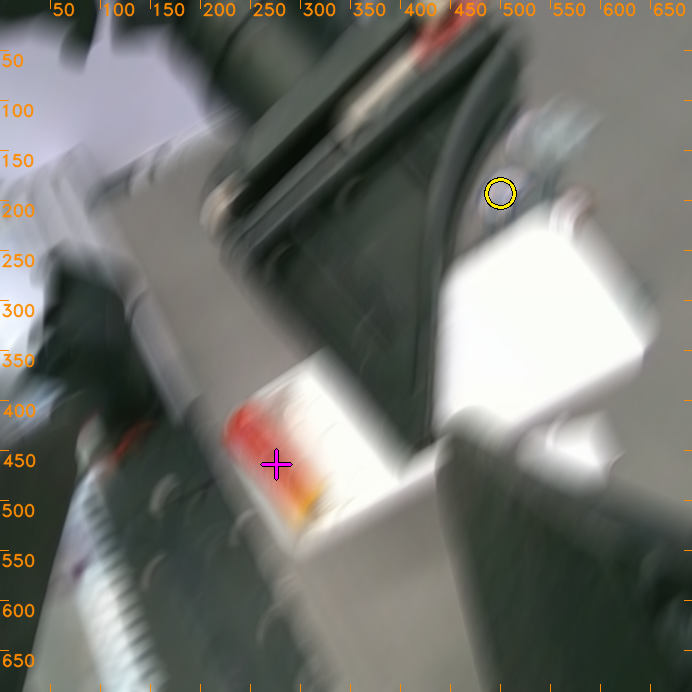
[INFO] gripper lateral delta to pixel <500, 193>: 7.5 inches right
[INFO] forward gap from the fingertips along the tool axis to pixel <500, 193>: 14.0 inches
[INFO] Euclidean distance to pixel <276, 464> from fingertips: 2.9 inches
